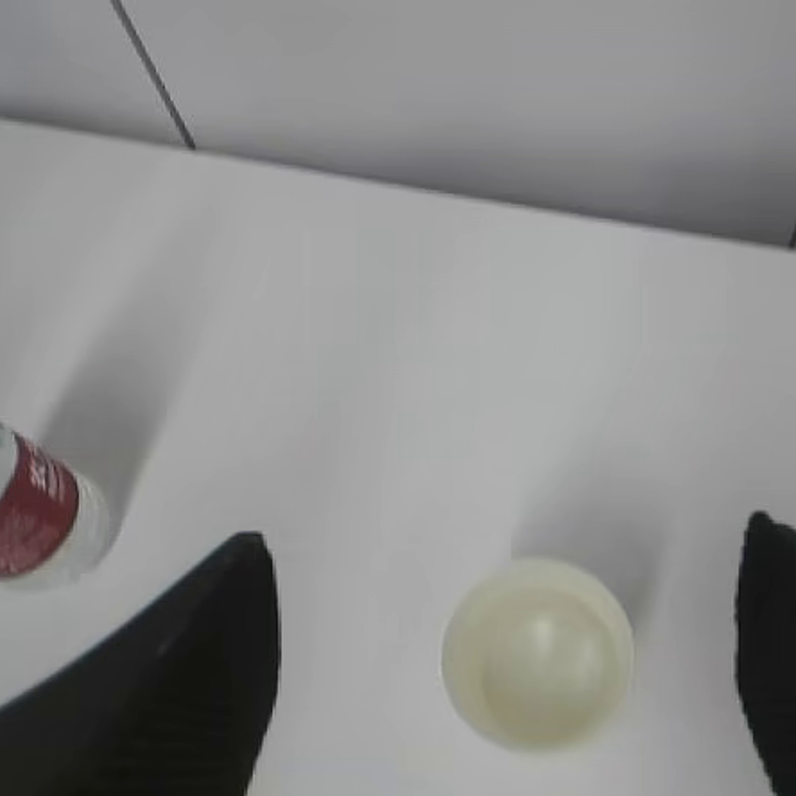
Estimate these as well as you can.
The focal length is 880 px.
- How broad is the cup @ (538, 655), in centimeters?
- My estimate is 7.5 cm.
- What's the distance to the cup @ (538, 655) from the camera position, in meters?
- Estimated at 0.361 m.
